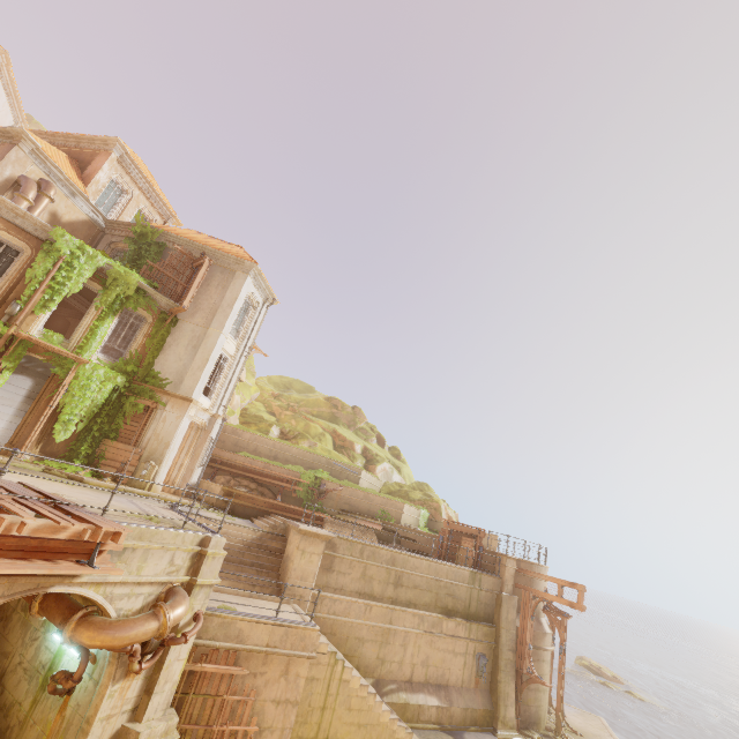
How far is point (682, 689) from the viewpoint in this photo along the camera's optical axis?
4809 cm

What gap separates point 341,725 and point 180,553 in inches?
297

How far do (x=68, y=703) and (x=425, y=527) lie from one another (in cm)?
2141

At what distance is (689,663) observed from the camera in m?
75.4

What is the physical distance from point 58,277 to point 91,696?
15161 mm

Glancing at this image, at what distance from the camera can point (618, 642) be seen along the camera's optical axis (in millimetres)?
76250

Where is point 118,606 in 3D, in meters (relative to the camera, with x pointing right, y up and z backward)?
(-5.47, -5.17, -8.05)

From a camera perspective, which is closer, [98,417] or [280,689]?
[280,689]

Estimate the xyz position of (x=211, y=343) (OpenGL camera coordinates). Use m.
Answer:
(-8.33, 1.37, -19.53)

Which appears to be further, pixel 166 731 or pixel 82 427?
pixel 82 427

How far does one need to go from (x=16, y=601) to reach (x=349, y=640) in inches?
425

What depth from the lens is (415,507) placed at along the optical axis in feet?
82.5

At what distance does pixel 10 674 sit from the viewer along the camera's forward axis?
9.35 m

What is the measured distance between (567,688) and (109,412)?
146 feet

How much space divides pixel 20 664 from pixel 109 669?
3616 mm

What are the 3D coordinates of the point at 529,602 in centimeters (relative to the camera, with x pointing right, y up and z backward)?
(782, -1138, -1808)

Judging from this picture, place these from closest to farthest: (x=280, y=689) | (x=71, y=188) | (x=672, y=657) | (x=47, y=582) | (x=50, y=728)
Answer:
(x=47, y=582)
(x=50, y=728)
(x=280, y=689)
(x=71, y=188)
(x=672, y=657)

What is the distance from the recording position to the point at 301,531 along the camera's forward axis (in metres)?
14.0

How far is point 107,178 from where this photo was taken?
20969 mm

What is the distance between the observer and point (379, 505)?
2348 centimetres

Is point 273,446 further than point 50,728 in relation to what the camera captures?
Yes

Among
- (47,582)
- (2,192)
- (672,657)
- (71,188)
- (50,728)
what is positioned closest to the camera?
(47,582)

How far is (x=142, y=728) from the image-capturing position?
27.2 ft
